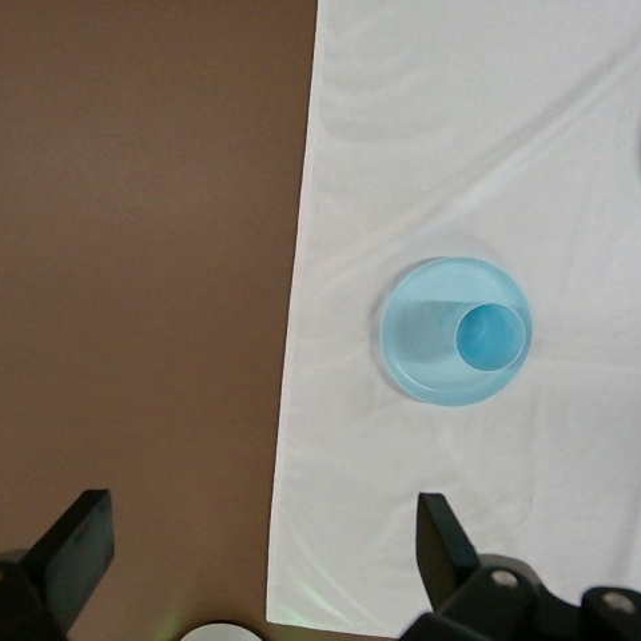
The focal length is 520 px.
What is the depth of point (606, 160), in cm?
60.8
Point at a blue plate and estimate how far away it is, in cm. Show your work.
Position in the image: (442, 279)
Edges: (455, 258), (455, 405)
Apparent span = 405 − 258 = 147 px
True span ≈ 18.3 cm
Distance = focal length × true span ÷ apparent span = 520 × 18.3 ÷ 147 = 64.7 cm
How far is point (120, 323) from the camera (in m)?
0.643
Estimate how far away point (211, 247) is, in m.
0.627
